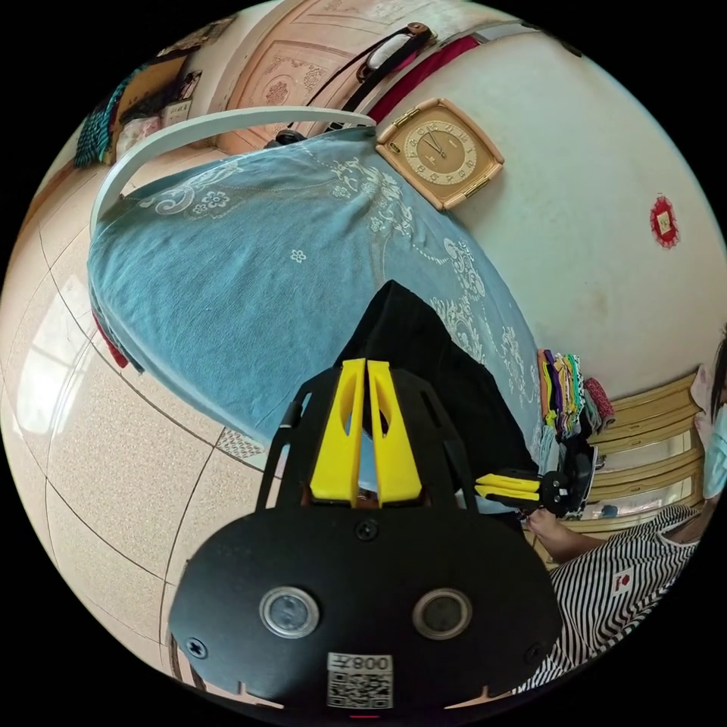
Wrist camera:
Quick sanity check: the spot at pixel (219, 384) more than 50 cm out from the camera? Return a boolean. False
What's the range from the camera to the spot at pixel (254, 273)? 31.1 cm
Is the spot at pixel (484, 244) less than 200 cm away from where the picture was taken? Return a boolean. True
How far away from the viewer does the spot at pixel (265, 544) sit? 4.2 cm
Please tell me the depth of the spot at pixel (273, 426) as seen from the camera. 30.3 cm
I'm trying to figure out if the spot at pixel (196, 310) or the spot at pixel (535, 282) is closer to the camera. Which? The spot at pixel (196, 310)
